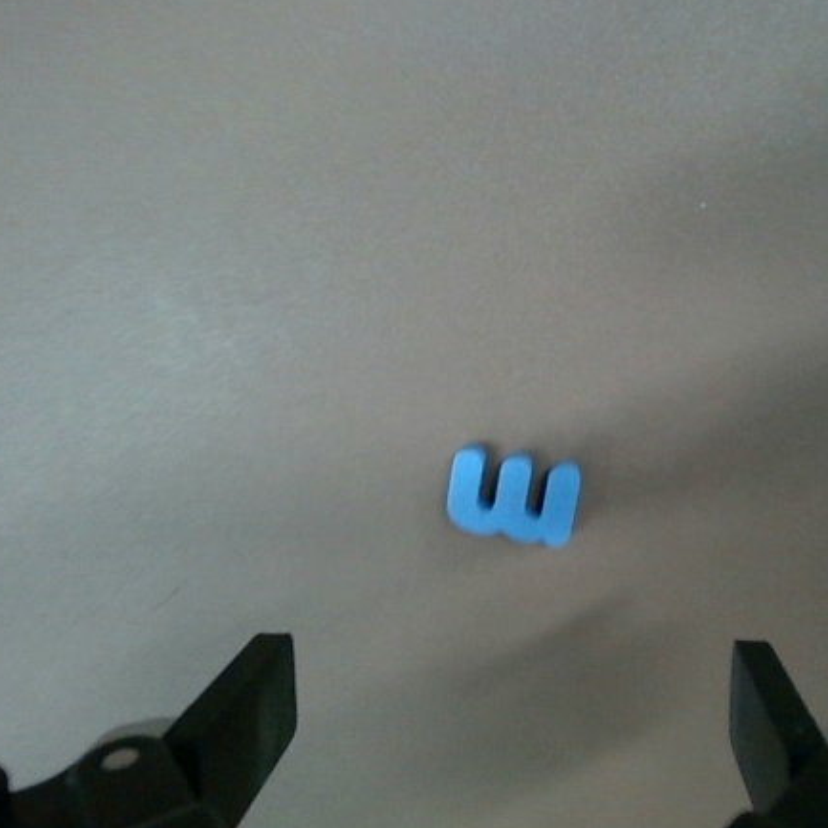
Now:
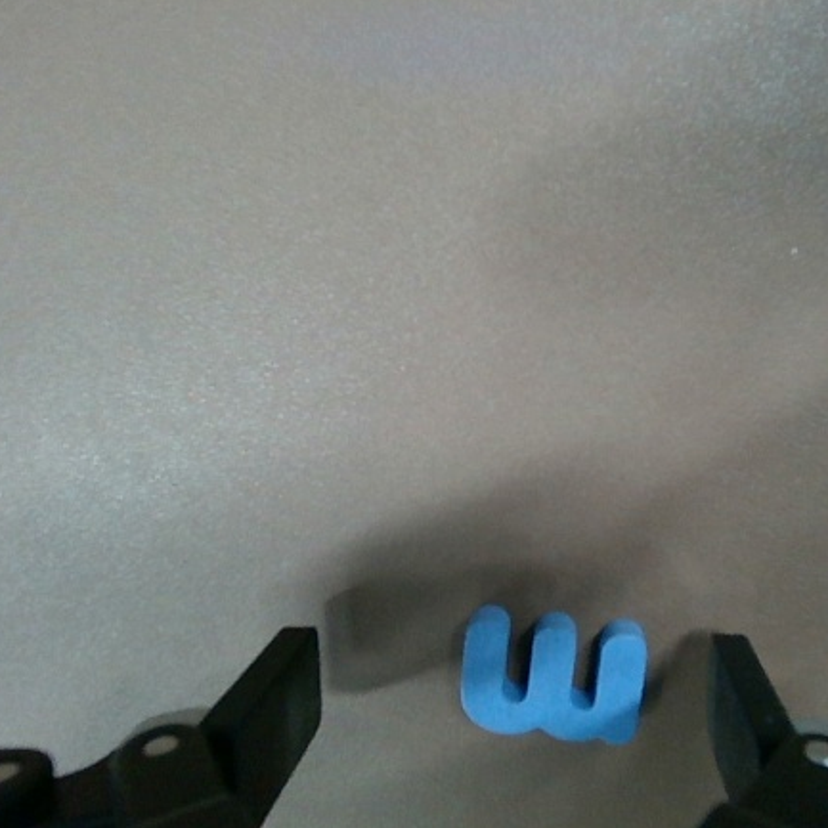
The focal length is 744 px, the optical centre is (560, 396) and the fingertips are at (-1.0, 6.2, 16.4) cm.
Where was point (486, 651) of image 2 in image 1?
[467, 473]
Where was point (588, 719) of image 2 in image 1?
[535, 527]
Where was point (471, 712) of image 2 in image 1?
[453, 514]
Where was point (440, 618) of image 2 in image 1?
[435, 451]
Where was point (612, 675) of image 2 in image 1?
[555, 497]
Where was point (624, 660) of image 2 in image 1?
[564, 487]
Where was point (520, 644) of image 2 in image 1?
[491, 471]
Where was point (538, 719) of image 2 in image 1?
[500, 525]
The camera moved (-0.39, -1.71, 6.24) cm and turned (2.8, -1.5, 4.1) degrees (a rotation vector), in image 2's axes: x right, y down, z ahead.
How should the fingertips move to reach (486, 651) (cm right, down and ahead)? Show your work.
In image 1: (467, 473)
Lens distortion: small
With the camera's turn undone = (467, 473) rotated by (-2.8, 1.5, -4.1) degrees = (493, 515)
Parallax in y = 515 - 651 = -136 px
Pixels from centre = 515 - 396 = 119 px
Depth = (focal length * move down - pixels from centre * move ahead) / parallax = (744 * (-1.71) - 119 * 6.24) / (-136) = (-1272.24 - 742.56) / (-136) = -2014.8 / (-136) = 14.8 cm
Right of the camera = (x - centre x) * depth / focal length = (486 - 560) * 14.8 / 744 = -1.5 cm
Down from the camera = (y - centre y) * depth / focal length = (651 - 396) * 14.8 / 744 = 5.1 cm
Offset = (right, down, depth) - fingertips = (-1.5, 5.1, 14.8) - (-1.0, 6.2, 16.4) = (-0.5, -1.1, -1.6) cm
Between the fingers? maybe
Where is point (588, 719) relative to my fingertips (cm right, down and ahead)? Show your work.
In image 1: (535, 527)
Lens distortion: small
With the camera's turn undone = (535, 527) rotated by (-2.8, 1.5, -4.1) degrees = (565, 566)
Parallax in y = 566 - 719 = -153 px
Pixels from centre = 566 - 396 = 170 px
Depth = (focal length * move down - pixels from centre * move ahead) / parallax = (744 * (-1.71) - 170 * 6.24) / (-153) = (-1272.24 - 1060.8) / (-153) = -2333.04 / (-153) = 15.2 cm
Right of the camera = (x - centre x) * depth / focal length = (588 - 560) * 15.2 / 744 = 0.6 cm
Down from the camera = (y - centre y) * depth / focal length = (719 - 396) * 15.2 / 744 = 6.6 cm
Offset = (right, down, depth) - fingertips = (0.6, 6.6, 15.2) - (-1.0, 6.2, 16.4) = (1.6, 0.4, -1.2) cm
Between the fingers? yes
